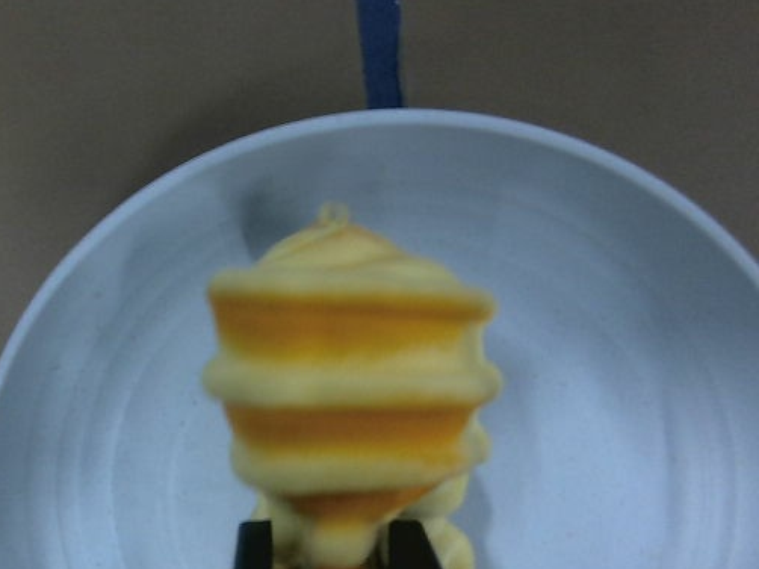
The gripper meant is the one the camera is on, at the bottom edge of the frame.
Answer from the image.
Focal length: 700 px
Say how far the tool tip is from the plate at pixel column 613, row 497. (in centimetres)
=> About 8.0 cm.
